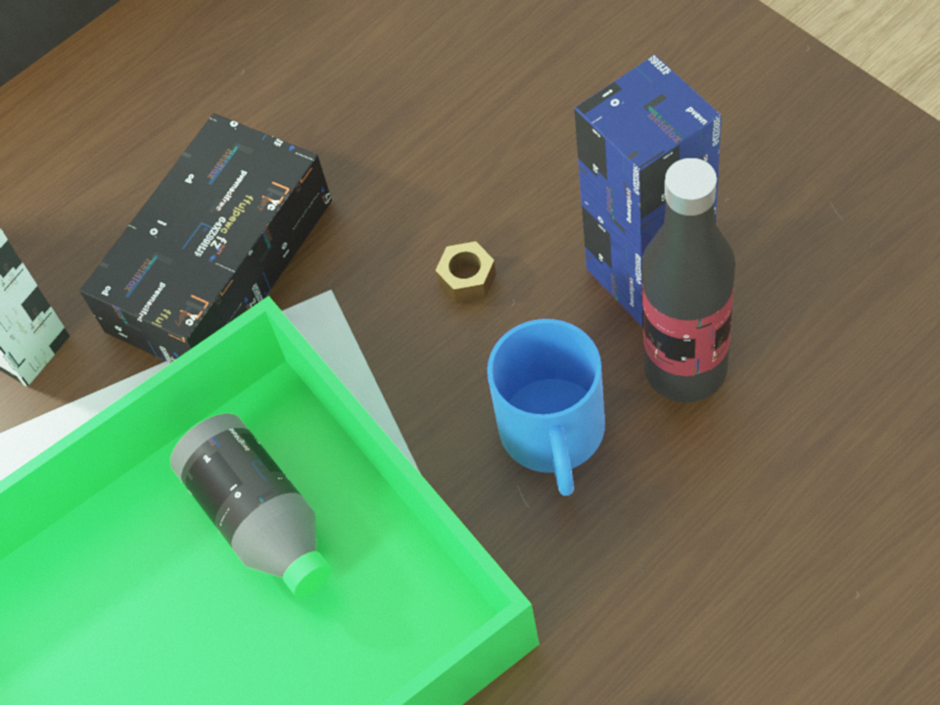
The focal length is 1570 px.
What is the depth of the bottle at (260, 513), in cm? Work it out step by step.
Real size: about 14.2 cm
Edges: (193, 427), (318, 588)
Size in the image = sqrt((318 - 193)^2 + (588 - 427)^2) = 204 px
Distance from the camera = focal length * real size / size in the image = 1570 * 14.2 / 204 = 109.3 cm
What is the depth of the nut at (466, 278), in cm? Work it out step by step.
Real size: about 4.4 cm
Edges: (460, 244), (471, 300)
Size in the image = sqrt((471 - 460)^2 + (300 - 244)^2) = 57 px
Distance from the camera = focal length * real size / size in the image = 1570 * 4.4 / 57 = 121.2 cm
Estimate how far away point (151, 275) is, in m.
1.155
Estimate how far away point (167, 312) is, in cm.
113.7
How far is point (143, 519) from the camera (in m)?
1.123
